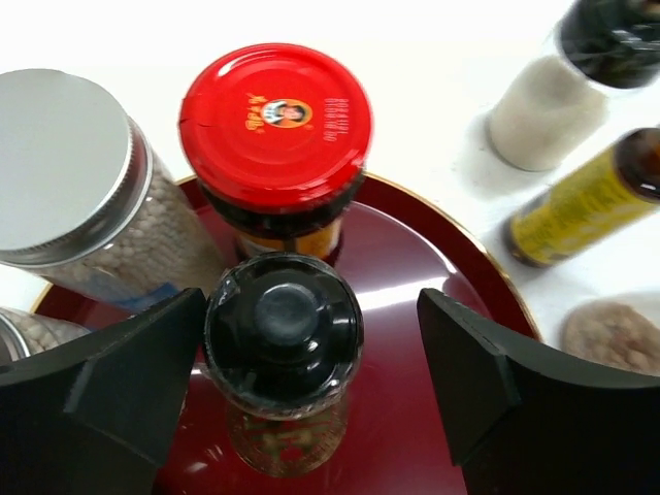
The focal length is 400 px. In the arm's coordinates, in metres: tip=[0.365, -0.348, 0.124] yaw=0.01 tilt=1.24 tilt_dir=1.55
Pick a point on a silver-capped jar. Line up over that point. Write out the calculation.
Silver-capped jar: at (64, 165)
Going straight down, the gripper lands at: (309, 298)
Gap right in the picture ≈ -0.071 m
Gap up in the picture ≈ 0.025 m
Picture right, in the arm's axes = (cos(yaw), sin(yaw)) = (cos(0.01), sin(0.01)) = (1.000, 0.010)
Picture up, in the arm's axes = (-sin(yaw), cos(yaw)) = (-0.010, 1.000)
Move = gap right * picture right + gap up * picture up = -0.071 * (1.000, 0.010) + 0.025 * (-0.010, 1.000) = (-0.071, 0.024) m
Goal = tip + move = (0.365, -0.348) + (-0.071, 0.024) = (0.294, -0.324) m
Distance to move = sqrt((-0.071)^2 + 0.024^2) = 0.075 m
Lined up to begin with (within 0.02 m)? 0.075 >= 0.02, so no
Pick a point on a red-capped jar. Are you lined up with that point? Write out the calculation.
Red-capped jar: at (274, 122)
Going straight down, the gripper lands at: (309, 298)
Gap right in the picture ≈ -0.014 m
Gap up in the picture ≈ 0.051 m
Picture right, in the arm's axes = (cos(yaw), sin(yaw)) = (cos(0.01), sin(0.01)) = (1.000, 0.010)
Picture up, in the arm's axes = (-sin(yaw), cos(yaw)) = (-0.010, 1.000)
Move = gap right * picture right + gap up * picture up = -0.014 * (1.000, 0.010) + 0.051 * (-0.010, 1.000) = (-0.015, 0.051) m
Goal = tip + move = (0.365, -0.348) + (-0.015, 0.051) = (0.350, -0.297) m
Distance to move = sqrt((-0.015)^2 + 0.051^2) = 0.053 m
Lined up (within 0.02 m)? 0.053 >= 0.02, so no
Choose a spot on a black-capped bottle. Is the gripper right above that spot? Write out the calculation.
Black-capped bottle: at (284, 335)
Going straight down, the gripper lands at: (309, 298)
Gap right in the picture ≈ -0.009 m
Gap up in the picture ≈ -0.018 m
Picture right, in the arm's axes = (cos(yaw), sin(yaw)) = (cos(0.01), sin(0.01)) = (1.000, 0.010)
Picture up, in the arm's axes = (-sin(yaw), cos(yaw)) = (-0.010, 1.000)
Move = gap right * picture right + gap up * picture up = -0.009 * (1.000, 0.010) + (-0.018) * (-0.010, 1.000) = (-0.009, -0.018) m
Goal = tip + move = (0.365, -0.348) + (-0.009, -0.018) = (0.356, -0.366) m
Distance to move = sqrt((-0.009)^2 + (-0.018)^2) = 0.02012 m
Lined up (within 0.02 m)? 0.02012 >= 0.02, so no
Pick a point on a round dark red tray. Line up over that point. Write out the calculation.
Round dark red tray: at (433, 258)
Going straight down, the gripper lands at: (309, 298)
Gap right in the picture ≈ 0.087 m
Gap up in the picture ≈ 0.053 m
Picture right, in the arm's axes = (cos(yaw), sin(yaw)) = (cos(0.01), sin(0.01)) = (1.000, 0.010)
Picture up, in the arm's axes = (-sin(yaw), cos(yaw)) = (-0.010, 1.000)
Move = gap right * picture right + gap up * picture up = 0.087 * (1.000, 0.010) + 0.053 * (-0.010, 1.000) = (0.086, 0.054) m
Goal = tip + move = (0.365, -0.348) + (0.086, 0.054) = (0.451, -0.294) m
Distance to move = sqrt(0.086^2 + 0.054^2) = 0.102 m
Lined up to begin with (within 0.02 m)? 0.102 >= 0.02, so no
